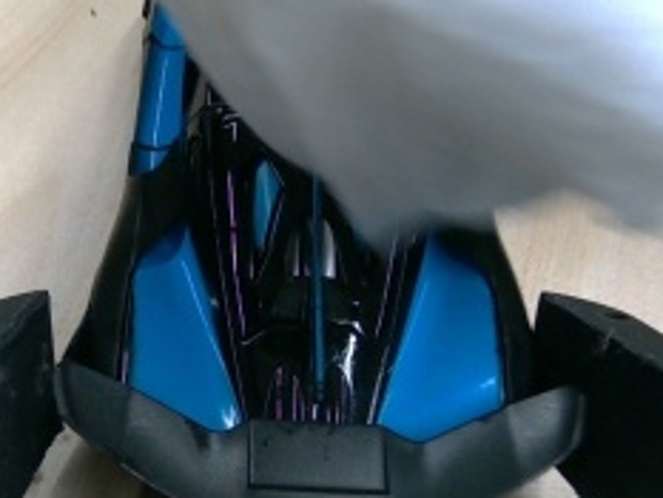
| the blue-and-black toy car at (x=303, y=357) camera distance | 7.6 cm. |
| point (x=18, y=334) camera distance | 7.2 cm. |
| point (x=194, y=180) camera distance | 8.9 cm. |
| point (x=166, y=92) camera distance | 9.1 cm. |
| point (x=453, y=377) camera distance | 7.8 cm. |
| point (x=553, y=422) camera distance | 7.8 cm. |
